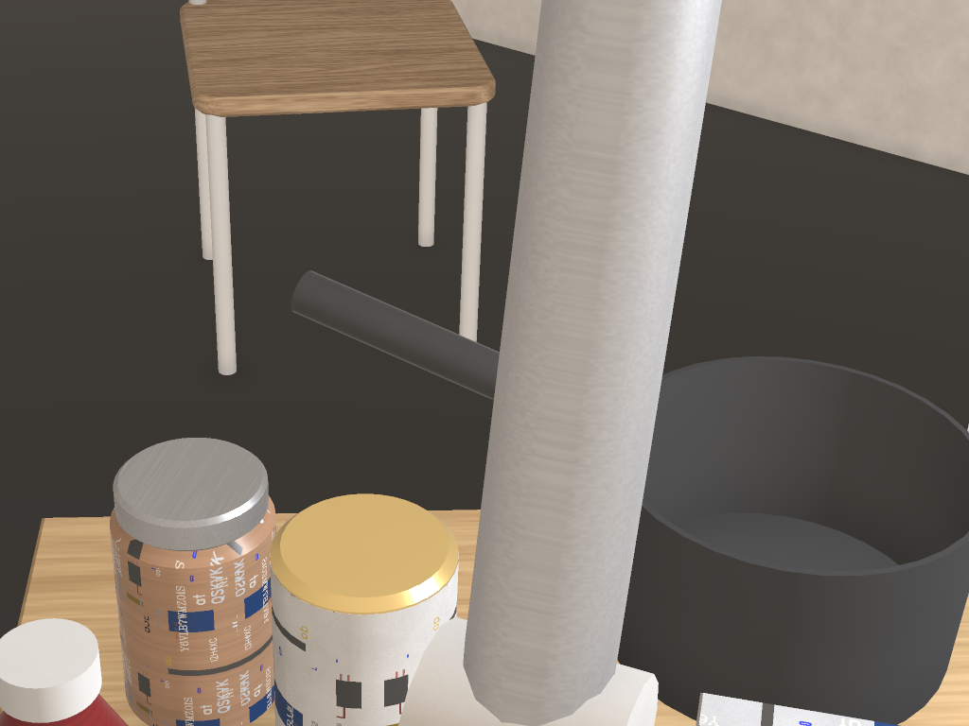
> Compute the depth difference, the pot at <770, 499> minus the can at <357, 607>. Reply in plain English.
Looks like 9.0 inches.
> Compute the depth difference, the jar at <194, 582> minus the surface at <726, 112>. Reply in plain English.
Looks like -114.1 inches.
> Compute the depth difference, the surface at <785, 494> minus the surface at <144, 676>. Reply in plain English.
Looks like 6.2 inches.
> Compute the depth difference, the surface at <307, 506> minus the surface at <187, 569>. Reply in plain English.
Looks like 65.4 inches.
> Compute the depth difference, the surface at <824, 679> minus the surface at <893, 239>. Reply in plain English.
Looks like -93.8 inches.
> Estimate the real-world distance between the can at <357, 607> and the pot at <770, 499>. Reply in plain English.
Looks like 11.9 inches.
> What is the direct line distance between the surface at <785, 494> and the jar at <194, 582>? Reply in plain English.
About 13.0 inches apart.
